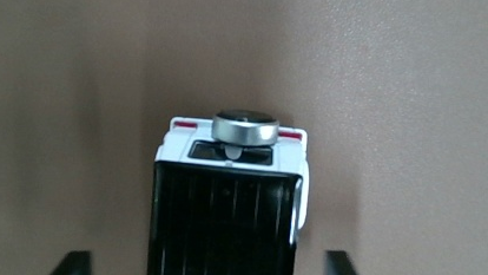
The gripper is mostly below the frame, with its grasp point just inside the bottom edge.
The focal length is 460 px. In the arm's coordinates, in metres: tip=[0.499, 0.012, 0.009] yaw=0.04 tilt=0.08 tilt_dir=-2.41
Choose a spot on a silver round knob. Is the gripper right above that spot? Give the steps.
Silver round knob: pixel (239, 128)
Where the gripper would land: (208, 265)
Error right in the image ≈ 0.013 m
Error up in the image ≈ 0.054 m
Image right, in the arm's axes = (cos(yaw), sin(yaw)) = (cos(0.04), sin(0.04)) = (0.999, 0.040)
Image up, in the arm's axes = (-sin(yaw), cos(yaw)) = (-0.040, 0.999)
Move = error right × image right + error up × image up = 0.013 × (0.999, 0.040) + 0.054 × (-0.040, 0.999) = (0.011, 0.054) m
Goal = tip + move = (0.499, 0.012) + (0.011, 0.054) = (0.510, 0.066) m
Length of the move = √(0.011² + 0.054²) = 0.055 m
Lined up (within 0.02 m)? 0.055 ≥ 0.02, so no
